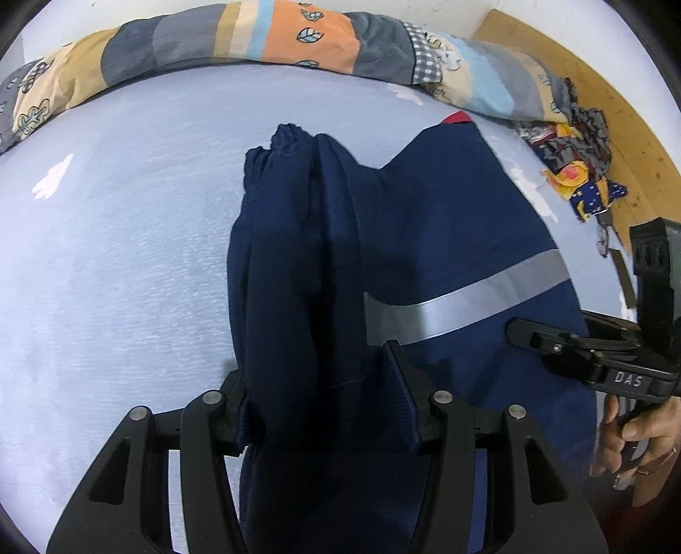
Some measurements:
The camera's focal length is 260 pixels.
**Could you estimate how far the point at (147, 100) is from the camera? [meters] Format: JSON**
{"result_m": 0.259}

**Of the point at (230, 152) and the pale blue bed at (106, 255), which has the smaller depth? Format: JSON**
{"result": "pale blue bed at (106, 255)"}

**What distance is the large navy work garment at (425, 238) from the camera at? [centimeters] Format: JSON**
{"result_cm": 15.4}

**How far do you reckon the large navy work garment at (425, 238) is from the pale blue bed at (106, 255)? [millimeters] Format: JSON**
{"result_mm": 235}

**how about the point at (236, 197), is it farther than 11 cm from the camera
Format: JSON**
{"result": true}

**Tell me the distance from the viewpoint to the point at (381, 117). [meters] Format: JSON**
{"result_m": 0.320}

